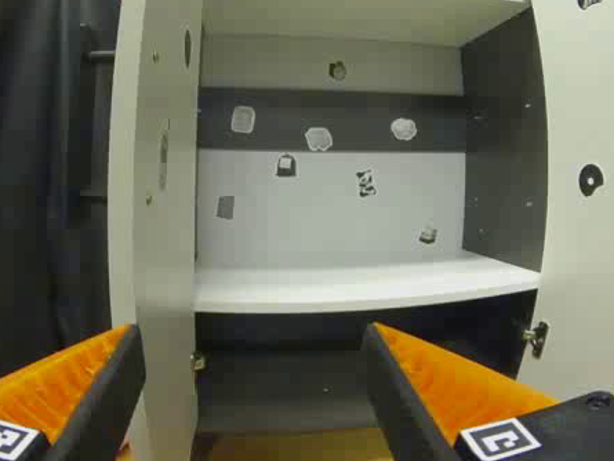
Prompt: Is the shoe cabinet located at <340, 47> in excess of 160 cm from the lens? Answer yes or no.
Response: no

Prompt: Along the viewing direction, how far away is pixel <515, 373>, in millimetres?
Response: 561

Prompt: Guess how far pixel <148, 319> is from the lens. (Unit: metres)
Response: 0.243

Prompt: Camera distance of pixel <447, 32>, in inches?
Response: 25.3

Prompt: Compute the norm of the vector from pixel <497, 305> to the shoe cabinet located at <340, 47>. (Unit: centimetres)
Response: 55.0

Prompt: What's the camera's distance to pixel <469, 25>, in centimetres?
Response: 60.5

